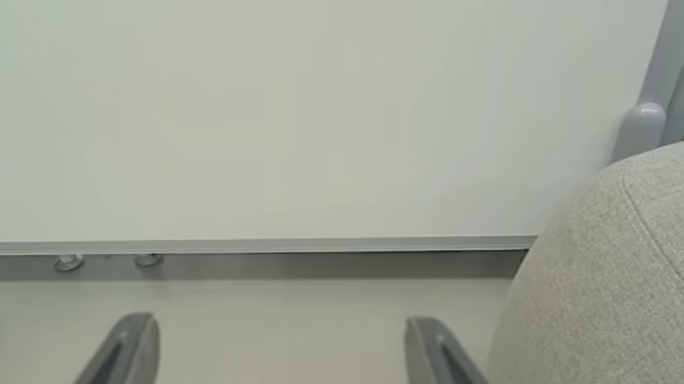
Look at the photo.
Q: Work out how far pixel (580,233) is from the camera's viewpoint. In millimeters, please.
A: 375 mm
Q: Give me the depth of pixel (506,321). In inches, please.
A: 17.3 in
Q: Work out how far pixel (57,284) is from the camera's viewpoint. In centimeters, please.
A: 78.4 cm
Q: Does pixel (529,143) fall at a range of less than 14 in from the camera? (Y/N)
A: N
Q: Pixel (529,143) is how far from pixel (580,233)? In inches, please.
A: 12.4 in
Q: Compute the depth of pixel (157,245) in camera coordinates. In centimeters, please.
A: 73.4 cm
